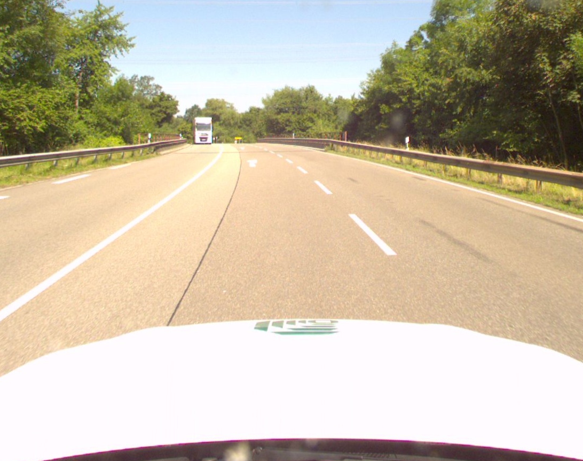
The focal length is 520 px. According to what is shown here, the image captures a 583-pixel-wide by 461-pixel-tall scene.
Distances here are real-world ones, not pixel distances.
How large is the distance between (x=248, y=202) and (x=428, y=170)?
8.49 metres

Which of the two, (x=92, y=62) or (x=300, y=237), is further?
(x=92, y=62)

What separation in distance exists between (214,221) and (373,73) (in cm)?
3403

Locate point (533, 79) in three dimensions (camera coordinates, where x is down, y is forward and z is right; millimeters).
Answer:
(-5663, 19159, 9281)

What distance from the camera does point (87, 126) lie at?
4122cm

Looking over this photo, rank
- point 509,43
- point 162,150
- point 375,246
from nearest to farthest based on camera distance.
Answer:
point 375,246, point 509,43, point 162,150

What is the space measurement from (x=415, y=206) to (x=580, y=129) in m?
13.5

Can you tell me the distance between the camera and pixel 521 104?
2010 centimetres

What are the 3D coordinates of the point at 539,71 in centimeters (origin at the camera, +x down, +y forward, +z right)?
(-547, 1749, 872)

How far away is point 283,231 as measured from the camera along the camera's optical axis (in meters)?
7.93

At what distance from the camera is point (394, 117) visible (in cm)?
3368

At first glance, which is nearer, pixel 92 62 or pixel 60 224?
pixel 60 224

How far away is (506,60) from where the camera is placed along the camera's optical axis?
18119 millimetres

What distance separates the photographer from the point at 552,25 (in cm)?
1628

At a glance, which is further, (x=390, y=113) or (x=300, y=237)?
(x=390, y=113)

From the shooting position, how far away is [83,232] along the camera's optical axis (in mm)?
7911

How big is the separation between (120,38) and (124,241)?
39934 mm

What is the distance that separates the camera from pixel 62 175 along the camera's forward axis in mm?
17715

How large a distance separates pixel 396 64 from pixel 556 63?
16.0m

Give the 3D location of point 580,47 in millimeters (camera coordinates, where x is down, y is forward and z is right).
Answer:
(-5056, 13937, 8172)

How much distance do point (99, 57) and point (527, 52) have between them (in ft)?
114

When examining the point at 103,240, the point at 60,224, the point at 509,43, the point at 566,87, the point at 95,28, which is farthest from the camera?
the point at 95,28

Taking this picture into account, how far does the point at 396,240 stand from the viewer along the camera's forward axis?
23.8 feet
